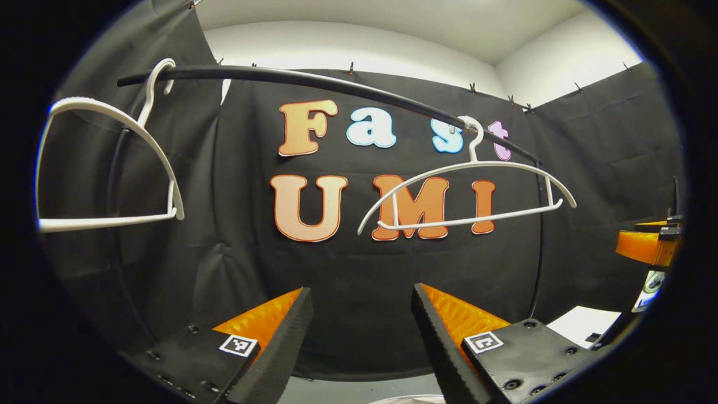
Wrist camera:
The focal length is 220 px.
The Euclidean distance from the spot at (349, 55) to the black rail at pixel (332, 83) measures 122.6 centimeters.
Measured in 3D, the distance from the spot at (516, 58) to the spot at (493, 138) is 180.3 centimeters.
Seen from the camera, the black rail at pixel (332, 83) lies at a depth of 19.5 centimeters.
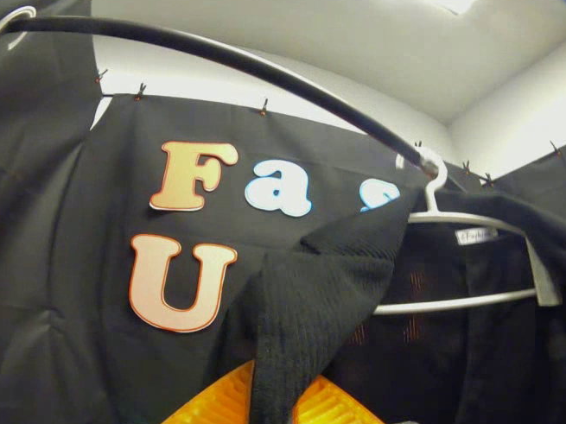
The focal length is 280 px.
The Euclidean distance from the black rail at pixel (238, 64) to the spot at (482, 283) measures 29.3 centimeters.
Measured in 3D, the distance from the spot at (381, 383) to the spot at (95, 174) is 100.8 centimeters.
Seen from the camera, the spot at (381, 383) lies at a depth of 16.4 centimeters.
